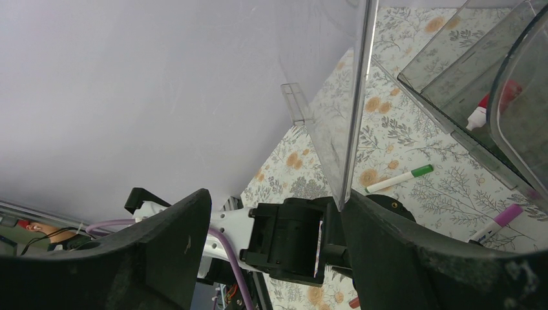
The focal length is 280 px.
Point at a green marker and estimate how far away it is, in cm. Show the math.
Pixel: (425, 169)
Endpoints: (365, 191), (432, 167)
Apparent span = sqrt((432 - 365)^2 + (191 - 167)^2) = 71 px
Physical span ≈ 12.1 cm
Distance = focal length * physical span / apparent span = 280 * 12.1 / 71 = 47.7 cm
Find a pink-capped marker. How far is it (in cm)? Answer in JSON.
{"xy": [508, 214], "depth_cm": 33.5}
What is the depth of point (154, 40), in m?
0.703
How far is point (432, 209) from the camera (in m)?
0.418
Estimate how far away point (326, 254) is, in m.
0.237
